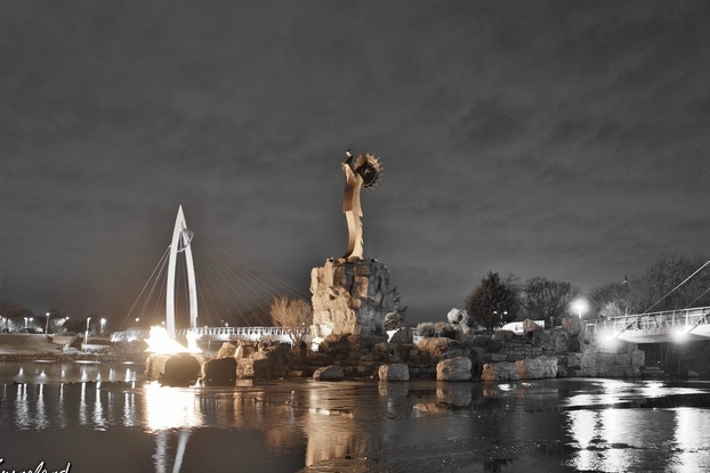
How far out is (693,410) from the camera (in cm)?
1880

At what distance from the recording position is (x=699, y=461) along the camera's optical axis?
10.0 m

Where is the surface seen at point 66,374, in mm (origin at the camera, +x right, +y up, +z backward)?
(-19020, -9128, -37523)

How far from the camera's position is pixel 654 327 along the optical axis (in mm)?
46337

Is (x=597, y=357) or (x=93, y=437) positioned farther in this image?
(x=597, y=357)

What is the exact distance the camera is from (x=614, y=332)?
49.3 metres

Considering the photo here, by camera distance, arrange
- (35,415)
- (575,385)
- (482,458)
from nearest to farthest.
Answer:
(482,458), (35,415), (575,385)

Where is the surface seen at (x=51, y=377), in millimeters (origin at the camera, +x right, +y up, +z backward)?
(-17520, -8194, -32848)

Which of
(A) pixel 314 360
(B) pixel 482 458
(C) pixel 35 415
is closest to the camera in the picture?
(B) pixel 482 458

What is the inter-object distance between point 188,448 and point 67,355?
68336 millimetres

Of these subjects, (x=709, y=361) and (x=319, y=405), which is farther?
(x=709, y=361)

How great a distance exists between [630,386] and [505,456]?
83.2ft

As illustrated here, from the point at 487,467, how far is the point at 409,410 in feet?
27.1

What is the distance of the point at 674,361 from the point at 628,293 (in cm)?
1444

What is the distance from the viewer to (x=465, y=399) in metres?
21.6

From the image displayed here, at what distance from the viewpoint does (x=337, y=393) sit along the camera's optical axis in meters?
24.4

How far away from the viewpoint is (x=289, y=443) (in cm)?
1109

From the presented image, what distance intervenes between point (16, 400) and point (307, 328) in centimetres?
5511

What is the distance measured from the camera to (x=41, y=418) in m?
14.1

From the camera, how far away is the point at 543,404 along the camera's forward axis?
791 inches

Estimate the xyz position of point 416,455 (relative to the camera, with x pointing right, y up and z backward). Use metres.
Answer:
(1.07, -3.85, -10.14)

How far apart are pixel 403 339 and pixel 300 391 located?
23412 mm

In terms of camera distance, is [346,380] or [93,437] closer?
[93,437]
